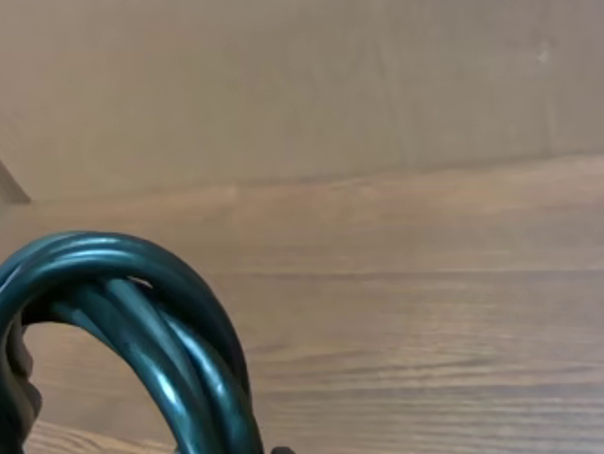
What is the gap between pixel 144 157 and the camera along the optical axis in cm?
81.9

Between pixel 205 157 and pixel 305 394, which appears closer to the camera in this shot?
pixel 305 394

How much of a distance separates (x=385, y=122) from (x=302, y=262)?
178 mm

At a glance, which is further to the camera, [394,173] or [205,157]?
[205,157]

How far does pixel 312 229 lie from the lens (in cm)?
66.5

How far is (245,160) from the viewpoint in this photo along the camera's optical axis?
0.760 metres

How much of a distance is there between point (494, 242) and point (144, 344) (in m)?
0.514

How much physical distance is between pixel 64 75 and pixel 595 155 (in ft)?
2.081

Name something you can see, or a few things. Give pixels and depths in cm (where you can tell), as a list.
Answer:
- plain brown wall (409, 44): 59.0 cm
- cables (204, 360)

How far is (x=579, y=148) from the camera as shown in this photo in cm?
60.7

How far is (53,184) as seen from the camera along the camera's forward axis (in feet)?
3.061

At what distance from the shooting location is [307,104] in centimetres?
67.2

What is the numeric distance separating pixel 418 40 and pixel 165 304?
1.794 ft

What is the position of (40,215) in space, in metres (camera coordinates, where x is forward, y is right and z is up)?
(0.941, -0.431, 0.020)

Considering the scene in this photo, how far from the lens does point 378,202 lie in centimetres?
66.1

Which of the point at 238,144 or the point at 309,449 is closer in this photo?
the point at 309,449

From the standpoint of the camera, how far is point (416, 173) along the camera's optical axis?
0.676 meters

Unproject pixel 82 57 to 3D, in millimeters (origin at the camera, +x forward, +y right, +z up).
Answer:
(733, -278, 214)
